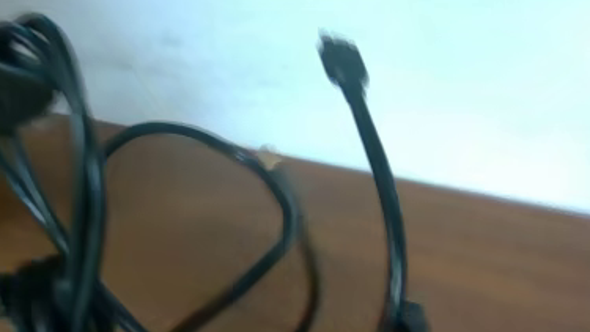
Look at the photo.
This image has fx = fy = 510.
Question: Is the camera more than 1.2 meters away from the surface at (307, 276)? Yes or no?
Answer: no

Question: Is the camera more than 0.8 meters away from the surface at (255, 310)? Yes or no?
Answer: no

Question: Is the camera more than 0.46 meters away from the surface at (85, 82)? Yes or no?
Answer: yes

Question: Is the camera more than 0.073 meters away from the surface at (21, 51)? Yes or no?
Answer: yes

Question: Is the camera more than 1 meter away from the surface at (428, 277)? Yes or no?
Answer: no

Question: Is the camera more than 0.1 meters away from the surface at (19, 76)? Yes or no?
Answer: yes

